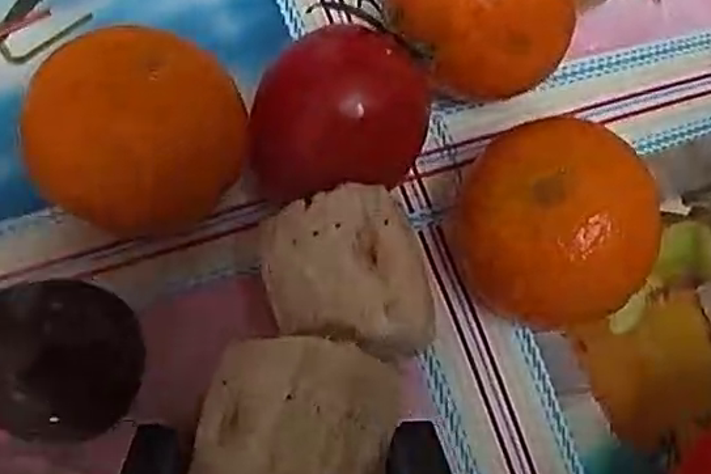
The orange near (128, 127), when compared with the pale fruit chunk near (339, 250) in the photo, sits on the left.
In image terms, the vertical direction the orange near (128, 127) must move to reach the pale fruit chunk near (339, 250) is down.
